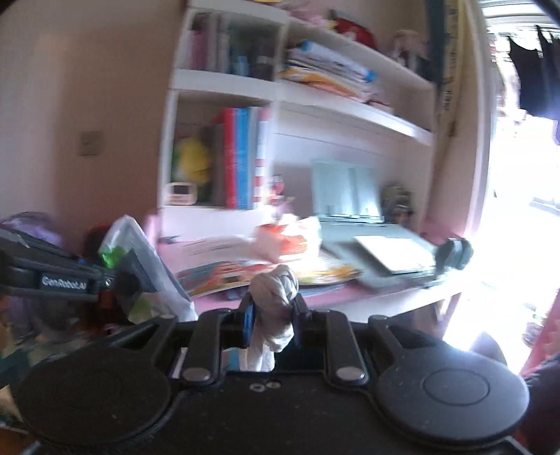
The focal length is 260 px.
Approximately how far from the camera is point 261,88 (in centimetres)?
64.7

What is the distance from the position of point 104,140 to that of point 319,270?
789 mm

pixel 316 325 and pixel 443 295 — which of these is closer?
pixel 316 325

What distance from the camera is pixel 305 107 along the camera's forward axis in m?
0.889

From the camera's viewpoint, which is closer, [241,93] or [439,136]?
[241,93]

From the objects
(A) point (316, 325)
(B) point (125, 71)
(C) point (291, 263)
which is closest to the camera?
(A) point (316, 325)

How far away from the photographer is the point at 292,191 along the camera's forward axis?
91.7 cm

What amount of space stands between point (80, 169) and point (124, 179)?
0.176 metres

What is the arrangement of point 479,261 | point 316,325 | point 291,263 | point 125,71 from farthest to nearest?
1. point 479,261
2. point 125,71
3. point 291,263
4. point 316,325

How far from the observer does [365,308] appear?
527 millimetres

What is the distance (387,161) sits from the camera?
1.114 metres

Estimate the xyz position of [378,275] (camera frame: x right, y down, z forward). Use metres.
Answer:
(0.235, 0.087, 0.553)

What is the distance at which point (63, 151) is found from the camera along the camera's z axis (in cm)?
64.0

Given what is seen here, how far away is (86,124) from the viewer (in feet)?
2.138

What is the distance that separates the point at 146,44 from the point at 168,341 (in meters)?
1.004

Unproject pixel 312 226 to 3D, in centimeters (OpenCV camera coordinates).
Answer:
(8.8, -2.5, 59.9)

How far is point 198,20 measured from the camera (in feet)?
1.801

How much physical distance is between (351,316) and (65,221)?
37.01 inches

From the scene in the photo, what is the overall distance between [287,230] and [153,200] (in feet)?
1.709

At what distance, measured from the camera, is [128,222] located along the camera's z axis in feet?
0.603

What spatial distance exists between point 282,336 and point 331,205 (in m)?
0.803

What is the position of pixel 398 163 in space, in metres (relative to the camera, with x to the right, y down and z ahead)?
(0.606, -0.363, 1.144)

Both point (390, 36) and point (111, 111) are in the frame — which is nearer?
point (111, 111)
